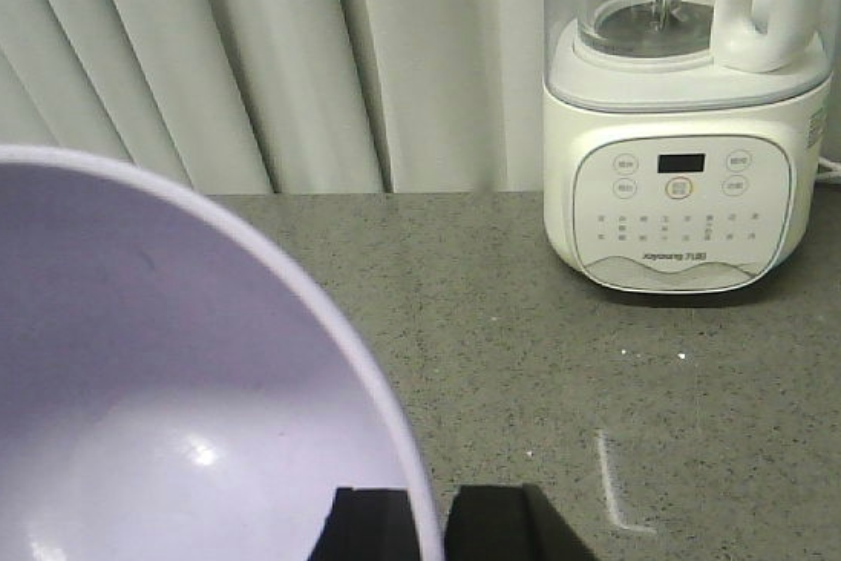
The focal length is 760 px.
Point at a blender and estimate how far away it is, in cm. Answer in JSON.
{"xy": [683, 120], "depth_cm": 50.1}
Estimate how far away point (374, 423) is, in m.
0.139
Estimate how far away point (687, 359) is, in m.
0.560
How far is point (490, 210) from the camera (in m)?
0.754
